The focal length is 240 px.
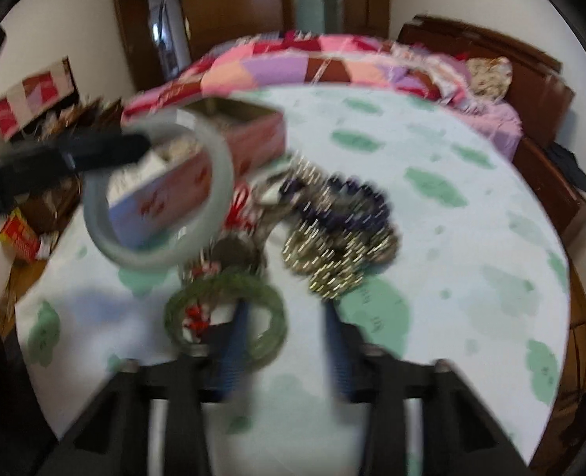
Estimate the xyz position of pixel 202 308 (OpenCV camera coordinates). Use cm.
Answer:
(-5.3, 4.2, 13.0)

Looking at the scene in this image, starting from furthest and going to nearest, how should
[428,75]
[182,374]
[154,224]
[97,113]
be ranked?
[97,113], [428,75], [154,224], [182,374]

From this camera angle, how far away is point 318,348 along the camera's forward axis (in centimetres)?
12.0

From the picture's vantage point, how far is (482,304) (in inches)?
4.93

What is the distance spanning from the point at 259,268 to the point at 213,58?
5.625ft

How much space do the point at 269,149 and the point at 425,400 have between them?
23.4cm

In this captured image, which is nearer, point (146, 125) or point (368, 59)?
point (146, 125)

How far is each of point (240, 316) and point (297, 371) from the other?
0.045 meters

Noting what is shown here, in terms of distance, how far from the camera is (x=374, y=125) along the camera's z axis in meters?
0.287

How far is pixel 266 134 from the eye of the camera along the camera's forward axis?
0.215 m

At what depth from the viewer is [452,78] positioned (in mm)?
797

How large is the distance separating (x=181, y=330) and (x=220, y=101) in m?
0.294

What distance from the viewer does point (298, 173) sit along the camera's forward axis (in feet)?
0.613

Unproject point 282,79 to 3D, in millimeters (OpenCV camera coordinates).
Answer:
(-30, -576, 737)

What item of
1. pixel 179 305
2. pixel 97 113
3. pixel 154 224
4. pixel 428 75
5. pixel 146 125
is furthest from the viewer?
pixel 97 113

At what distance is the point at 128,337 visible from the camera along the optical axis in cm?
11.7

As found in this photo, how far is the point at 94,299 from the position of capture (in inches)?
5.13

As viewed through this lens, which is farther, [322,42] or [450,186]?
[322,42]

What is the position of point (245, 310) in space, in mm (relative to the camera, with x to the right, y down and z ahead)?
(-22, 34, 107)

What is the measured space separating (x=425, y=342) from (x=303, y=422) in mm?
81

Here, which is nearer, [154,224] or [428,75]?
[154,224]

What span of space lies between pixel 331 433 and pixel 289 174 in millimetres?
205

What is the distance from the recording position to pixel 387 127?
0.285m
